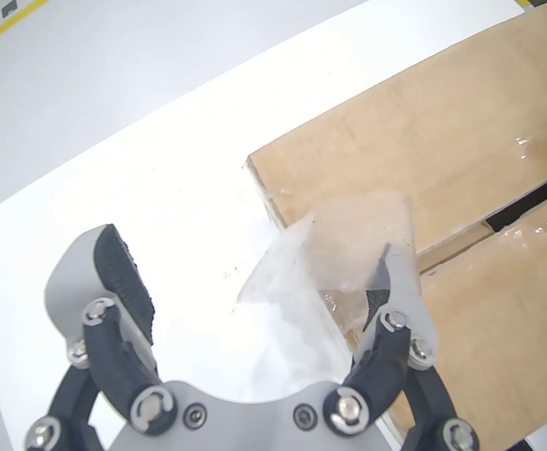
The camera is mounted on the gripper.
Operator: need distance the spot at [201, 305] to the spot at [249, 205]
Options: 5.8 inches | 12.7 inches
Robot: 5.8 inches
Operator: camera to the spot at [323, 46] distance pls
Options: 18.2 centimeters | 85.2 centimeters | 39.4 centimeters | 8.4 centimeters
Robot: 39.4 centimeters
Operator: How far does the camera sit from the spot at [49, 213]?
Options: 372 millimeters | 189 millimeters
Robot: 372 millimeters
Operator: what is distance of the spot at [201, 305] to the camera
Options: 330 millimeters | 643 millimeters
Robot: 330 millimeters
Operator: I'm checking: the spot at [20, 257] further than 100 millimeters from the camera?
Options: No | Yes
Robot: Yes
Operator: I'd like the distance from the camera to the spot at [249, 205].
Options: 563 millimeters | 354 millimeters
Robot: 354 millimeters
